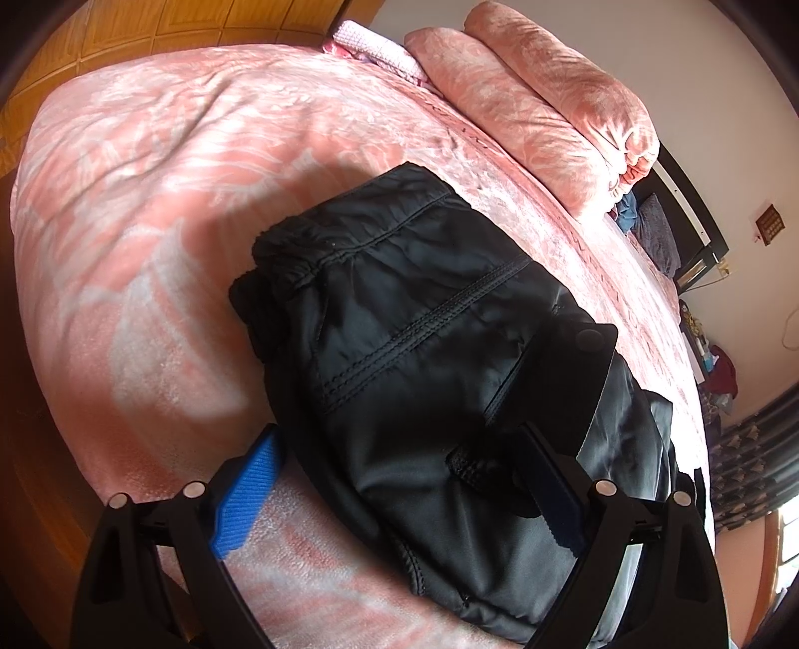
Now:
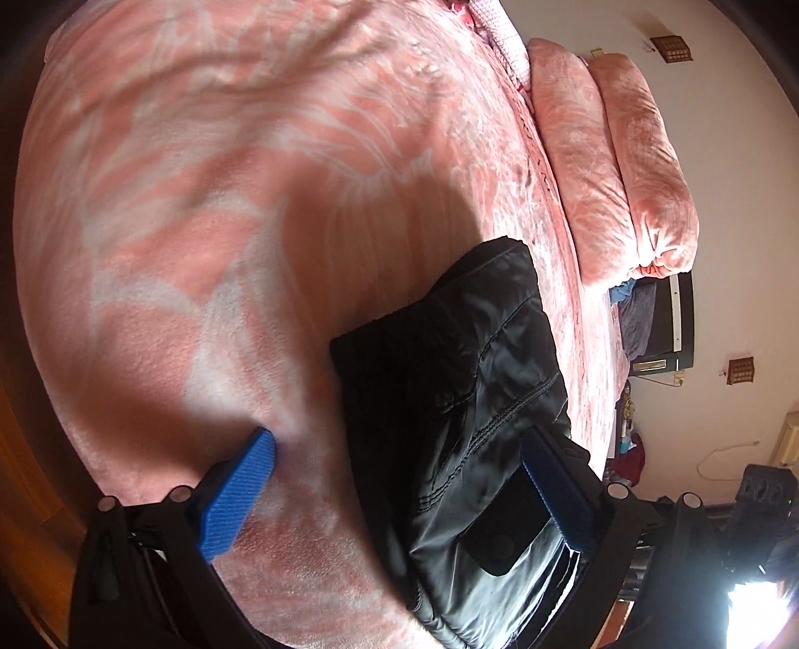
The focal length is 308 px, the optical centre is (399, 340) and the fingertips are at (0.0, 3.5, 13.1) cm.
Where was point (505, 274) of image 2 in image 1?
[394, 189]
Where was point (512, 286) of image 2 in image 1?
[405, 193]
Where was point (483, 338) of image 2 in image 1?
[364, 230]
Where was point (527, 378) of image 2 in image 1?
[472, 265]
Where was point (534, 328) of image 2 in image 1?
[458, 220]
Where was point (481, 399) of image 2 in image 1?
[390, 286]
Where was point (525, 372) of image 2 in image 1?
[465, 260]
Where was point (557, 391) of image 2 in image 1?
[536, 277]
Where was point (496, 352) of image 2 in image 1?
[406, 247]
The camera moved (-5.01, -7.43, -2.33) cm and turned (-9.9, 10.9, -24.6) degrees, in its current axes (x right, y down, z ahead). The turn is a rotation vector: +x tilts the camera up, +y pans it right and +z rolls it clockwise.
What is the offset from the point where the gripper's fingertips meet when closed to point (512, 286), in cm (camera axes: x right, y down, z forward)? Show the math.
Match in image 1: (405, 193)
Lens distortion: small
With the camera's turn undone = (405, 193) rotated by (9.9, -10.9, 24.6) degrees = (424, 129)
Shift in y = 129 - 286 = -157 px
Pixels from centre = 129 - 340 = -211 px
Depth = (focal length × move down - pixels from centre × move ahead) / shift = (308 × (-7.43) - (-211) × (-2.33)) / (-157) = (-2288.44 - 491.63) / (-157) = -2780.07 / (-157) = 17.7 cm
Right of the camera ≈ 6.9 cm
Down from the camera ≈ -3.3 cm
Offset = (right, down, depth) - fingertips = (6.9, -3.3, 17.7) - (0.0, 3.5, 13.1) = (6.9, -6.8, 4.6) cm
Is that point where the fingertips would close? no
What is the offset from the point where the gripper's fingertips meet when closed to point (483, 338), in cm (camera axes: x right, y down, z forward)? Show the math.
Match in image 1: (364, 230)
Lens distortion: small
With the camera's turn undone = (364, 230) rotated by (9.9, -10.9, 24.6) degrees = (367, 144)
Shift in y = 144 - 338 = -194 px
Pixels from centre = 144 - 340 = -196 px
Depth = (focal length × move down - pixels from centre × move ahead) / shift = (308 × (-7.43) - (-196) × (-2.33)) / (-194) = (-2288.44 - 456.68) / (-194) = -2745.12 / (-194) = 14.2 cm
Right of the camera = (x - centre x) × depth / focal length = (483 - 399) × 14.2 / 308 = 3.9 cm
Down from the camera = (y - centre y) × depth / focal length = (338 - 340) × 14.2 / 308 = -0.1 cm
Offset = (right, down, depth) - fingertips = (3.9, -0.1, 14.2) - (0.0, 3.5, 13.1) = (3.9, -3.6, 1.1) cm
Is that point where the fingertips would close? no
